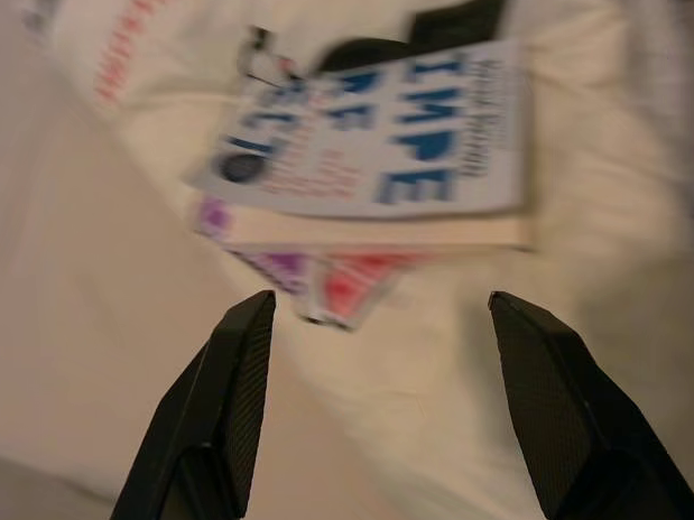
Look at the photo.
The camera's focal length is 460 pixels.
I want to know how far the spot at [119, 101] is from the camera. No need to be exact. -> Its depth is about 41 centimeters.
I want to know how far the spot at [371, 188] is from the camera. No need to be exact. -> Its depth is about 27 centimeters.
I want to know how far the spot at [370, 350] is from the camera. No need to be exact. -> Its depth is about 25 centimeters.
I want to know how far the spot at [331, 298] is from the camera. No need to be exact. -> Its depth is about 27 centimeters.
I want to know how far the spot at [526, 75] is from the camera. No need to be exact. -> Its depth is about 26 centimeters.
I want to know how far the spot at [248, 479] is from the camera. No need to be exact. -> Its depth is about 8 centimeters.
